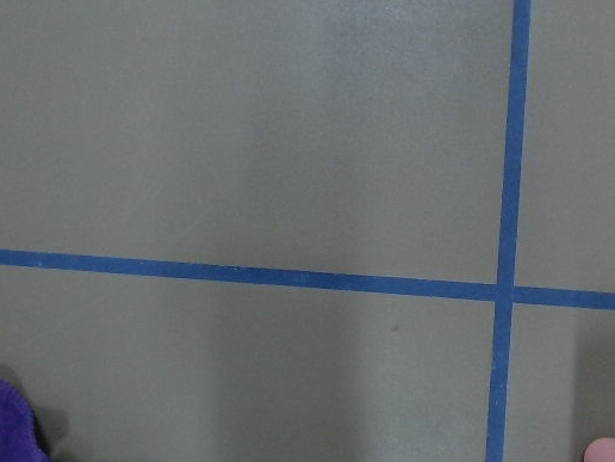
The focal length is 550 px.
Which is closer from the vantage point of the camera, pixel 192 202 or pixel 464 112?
pixel 464 112

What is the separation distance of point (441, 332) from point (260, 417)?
121 millimetres

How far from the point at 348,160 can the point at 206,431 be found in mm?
187

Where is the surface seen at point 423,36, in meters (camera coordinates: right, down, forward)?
(0.070, -0.117, 0.328)

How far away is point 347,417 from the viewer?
1.086 feet

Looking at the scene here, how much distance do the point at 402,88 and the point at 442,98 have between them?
2.5 cm

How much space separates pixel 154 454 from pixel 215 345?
0.256 ft

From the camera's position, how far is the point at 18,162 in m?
0.362

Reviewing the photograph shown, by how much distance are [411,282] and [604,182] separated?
12.6 centimetres

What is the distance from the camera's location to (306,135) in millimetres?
337

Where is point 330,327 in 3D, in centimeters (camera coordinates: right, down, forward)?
(1.4, 5.8, 33.3)

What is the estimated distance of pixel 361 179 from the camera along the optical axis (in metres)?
0.332

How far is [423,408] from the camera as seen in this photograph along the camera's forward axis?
32.5 cm

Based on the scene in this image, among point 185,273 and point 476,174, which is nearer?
point 476,174

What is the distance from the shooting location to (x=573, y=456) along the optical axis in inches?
12.32

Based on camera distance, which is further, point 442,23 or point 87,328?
point 87,328

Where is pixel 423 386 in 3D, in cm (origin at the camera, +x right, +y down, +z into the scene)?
(6.9, 9.2, 32.5)

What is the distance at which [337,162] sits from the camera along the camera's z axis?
1.095ft

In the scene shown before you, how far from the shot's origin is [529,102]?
1.045ft

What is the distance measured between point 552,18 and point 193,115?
224 mm

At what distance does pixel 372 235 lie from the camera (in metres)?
0.330
